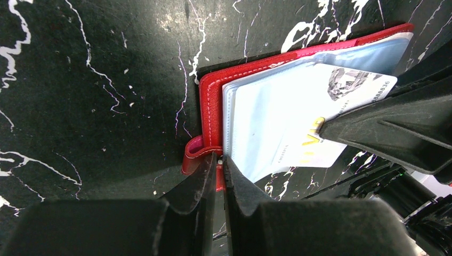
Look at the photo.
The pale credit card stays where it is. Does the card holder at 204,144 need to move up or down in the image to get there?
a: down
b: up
b: up

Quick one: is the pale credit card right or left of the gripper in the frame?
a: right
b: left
a: right

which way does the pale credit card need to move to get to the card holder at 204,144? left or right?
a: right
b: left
b: left

